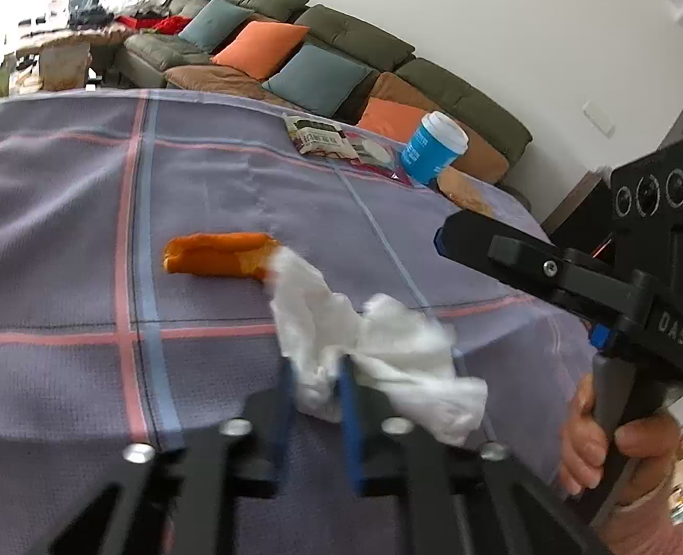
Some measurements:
(1) Give me the depth of the crumpled white tissue at [368, 349]. I need it in centimetres. Roughly is fine.
Solution: 13
(2) Ranking the spot at pixel [242, 295] and the spot at pixel [370, 38] by distance from the camera, which comes out farther?
Solution: spot at pixel [370, 38]
(3) What is the depth value of the orange peel at [219, 254] in centimetres? Roughly is fine.
Solution: 13
(4) Find the real distance, not the image one, between the orange peel at [219, 254] and the crumpled white tissue at [368, 349]. I need it in centimetres. Roughly is fine.
Solution: 8
(5) Check the photo: how much farther is the spot at pixel [462, 164] than the spot at pixel [411, 443] in centimetres? Roughly is fine.
Solution: 109
(6) what depth is the spot at pixel [537, 103] at
I need it in centimetres. Roughly is fine.
Solution: 112
(7) what is distance of the spot at pixel [330, 95] to the camera
I need it in centimetres. Roughly is fine.
Solution: 122
